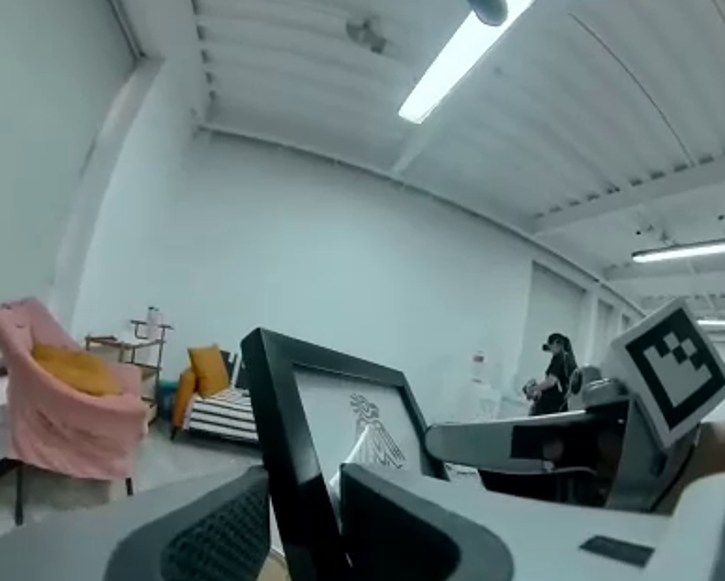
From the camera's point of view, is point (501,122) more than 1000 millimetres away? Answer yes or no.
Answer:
Yes
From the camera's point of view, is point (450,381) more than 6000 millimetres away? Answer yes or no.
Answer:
No
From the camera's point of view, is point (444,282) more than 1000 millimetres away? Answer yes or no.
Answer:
Yes
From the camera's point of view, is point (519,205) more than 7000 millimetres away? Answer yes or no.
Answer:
No
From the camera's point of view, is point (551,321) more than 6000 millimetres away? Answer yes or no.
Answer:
No
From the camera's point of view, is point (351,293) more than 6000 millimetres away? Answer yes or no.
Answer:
No
